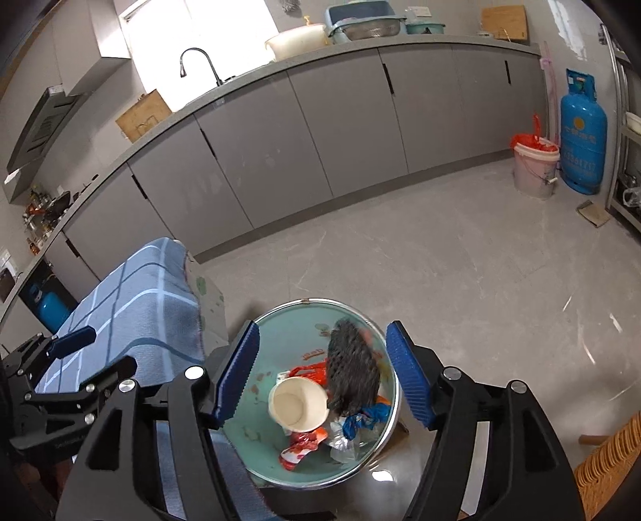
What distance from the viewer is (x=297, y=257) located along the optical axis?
3.505 ft

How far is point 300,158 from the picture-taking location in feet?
3.370

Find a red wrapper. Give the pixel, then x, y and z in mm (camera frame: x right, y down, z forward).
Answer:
(301, 449), at (-23, 212, 223)

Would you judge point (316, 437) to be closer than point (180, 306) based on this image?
Yes

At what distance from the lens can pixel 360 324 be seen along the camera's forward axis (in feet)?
0.848

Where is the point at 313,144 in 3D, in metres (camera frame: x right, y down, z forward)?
(-0.033, -0.521, 0.993)

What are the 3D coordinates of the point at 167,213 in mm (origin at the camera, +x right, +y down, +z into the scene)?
(-777, -256, 1060)

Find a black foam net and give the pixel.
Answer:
[355,373]

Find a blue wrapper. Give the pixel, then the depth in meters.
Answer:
[369,417], 0.235 meters

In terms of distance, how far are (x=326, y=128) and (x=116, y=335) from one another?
3.384 feet

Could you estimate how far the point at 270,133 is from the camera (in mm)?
931

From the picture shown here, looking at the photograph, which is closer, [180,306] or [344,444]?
[344,444]

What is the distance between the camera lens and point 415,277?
2.589ft

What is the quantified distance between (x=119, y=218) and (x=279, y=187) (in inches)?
36.26

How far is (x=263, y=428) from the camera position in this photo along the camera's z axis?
0.938 feet

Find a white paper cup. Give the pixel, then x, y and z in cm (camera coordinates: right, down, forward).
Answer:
[299, 405], at (-2.7, 17.5, 27.1)

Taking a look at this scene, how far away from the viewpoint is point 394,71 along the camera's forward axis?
804 mm

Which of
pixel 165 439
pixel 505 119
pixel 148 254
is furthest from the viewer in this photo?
pixel 505 119

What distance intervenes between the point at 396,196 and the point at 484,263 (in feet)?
1.924

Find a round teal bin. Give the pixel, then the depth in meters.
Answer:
[281,311], 0.303 meters

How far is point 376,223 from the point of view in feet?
3.463

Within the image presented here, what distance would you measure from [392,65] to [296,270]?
1002 millimetres
